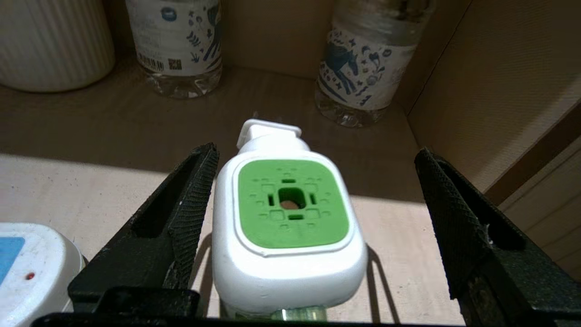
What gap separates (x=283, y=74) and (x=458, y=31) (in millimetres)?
163

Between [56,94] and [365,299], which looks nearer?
[365,299]

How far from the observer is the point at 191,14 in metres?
0.20

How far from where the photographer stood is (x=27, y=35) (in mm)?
192

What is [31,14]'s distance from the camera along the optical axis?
18.4 centimetres

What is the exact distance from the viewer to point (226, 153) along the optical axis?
0.696 feet

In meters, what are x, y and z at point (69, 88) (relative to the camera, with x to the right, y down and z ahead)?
(-0.179, -0.062, 0.234)

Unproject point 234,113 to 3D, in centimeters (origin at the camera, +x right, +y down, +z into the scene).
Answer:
(-4.8, -4.3, 24.6)

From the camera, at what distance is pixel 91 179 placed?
18.7 cm

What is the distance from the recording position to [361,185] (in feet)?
0.70

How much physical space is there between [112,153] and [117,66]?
0.376 ft

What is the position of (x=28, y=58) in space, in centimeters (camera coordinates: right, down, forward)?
(-18.3, -7.4, 20.1)

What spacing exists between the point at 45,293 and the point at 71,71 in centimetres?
18.2

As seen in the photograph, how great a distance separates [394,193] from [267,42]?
177 mm

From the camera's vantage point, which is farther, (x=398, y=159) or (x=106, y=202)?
(x=398, y=159)

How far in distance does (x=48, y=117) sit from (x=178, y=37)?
0.12 metres

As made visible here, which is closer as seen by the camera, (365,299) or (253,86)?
(365,299)

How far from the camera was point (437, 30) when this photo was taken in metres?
0.26

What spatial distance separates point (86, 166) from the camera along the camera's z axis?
0.19 meters

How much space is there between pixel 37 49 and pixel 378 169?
25.8 cm

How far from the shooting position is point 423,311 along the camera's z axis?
152mm
